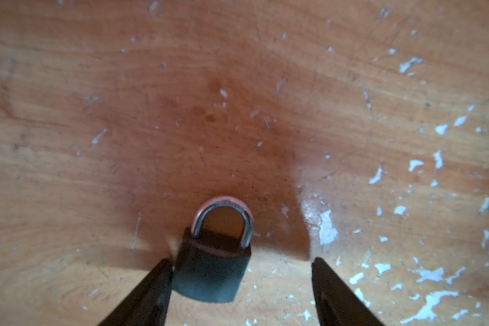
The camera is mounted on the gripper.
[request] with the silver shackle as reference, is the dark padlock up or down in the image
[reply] Down.
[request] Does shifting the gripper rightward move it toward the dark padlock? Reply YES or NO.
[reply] NO.
